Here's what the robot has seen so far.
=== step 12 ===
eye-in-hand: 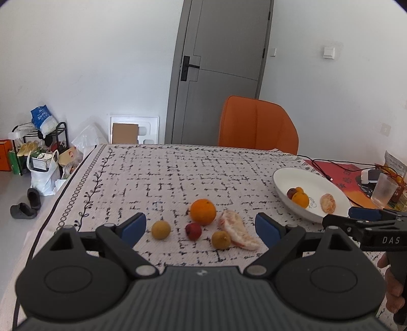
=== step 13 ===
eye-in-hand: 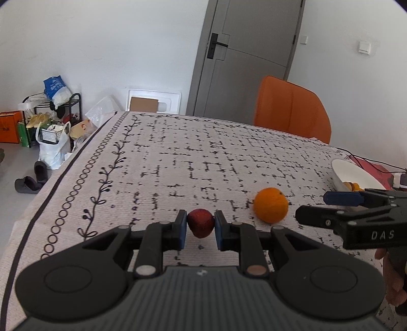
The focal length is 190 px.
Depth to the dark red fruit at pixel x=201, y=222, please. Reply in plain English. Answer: The depth is 12.9cm.
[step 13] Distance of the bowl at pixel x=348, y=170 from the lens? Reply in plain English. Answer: Its depth is about 33.7cm.
